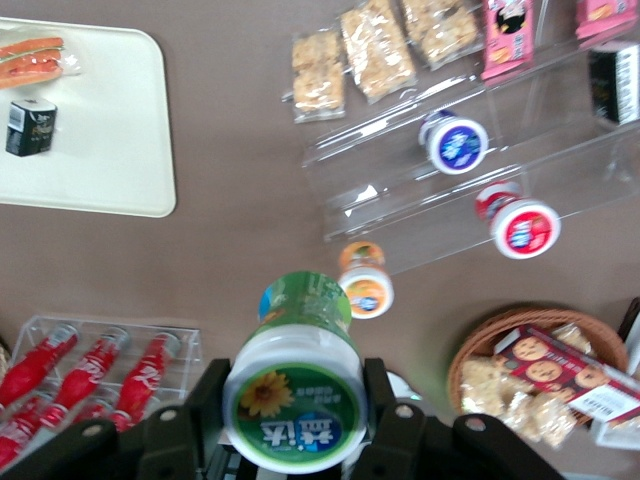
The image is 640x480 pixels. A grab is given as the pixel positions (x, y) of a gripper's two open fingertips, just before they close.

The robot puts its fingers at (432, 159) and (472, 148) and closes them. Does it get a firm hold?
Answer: No

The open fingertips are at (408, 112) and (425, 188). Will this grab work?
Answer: No

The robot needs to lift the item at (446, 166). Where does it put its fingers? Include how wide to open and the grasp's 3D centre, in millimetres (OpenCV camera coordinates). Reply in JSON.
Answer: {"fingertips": [[427, 169], [476, 111]], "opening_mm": 77, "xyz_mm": [136, -106, 411]}

